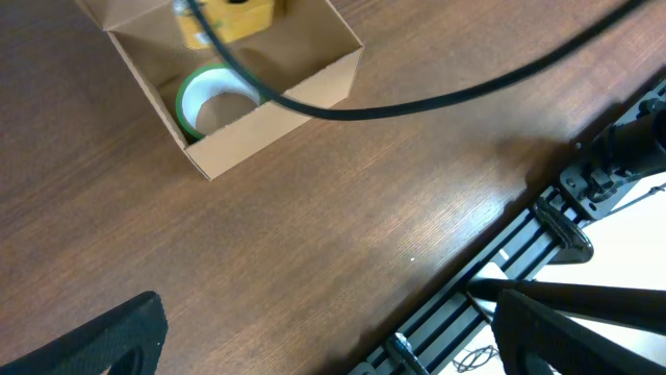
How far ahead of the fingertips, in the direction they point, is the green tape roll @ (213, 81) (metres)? 0.32
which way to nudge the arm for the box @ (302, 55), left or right left
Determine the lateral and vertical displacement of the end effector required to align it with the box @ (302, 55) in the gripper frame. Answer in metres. left 0.04; up 0.04
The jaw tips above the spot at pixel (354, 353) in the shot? yes
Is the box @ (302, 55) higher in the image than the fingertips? yes
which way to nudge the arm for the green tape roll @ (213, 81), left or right left
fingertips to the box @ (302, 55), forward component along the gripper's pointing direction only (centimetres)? 38
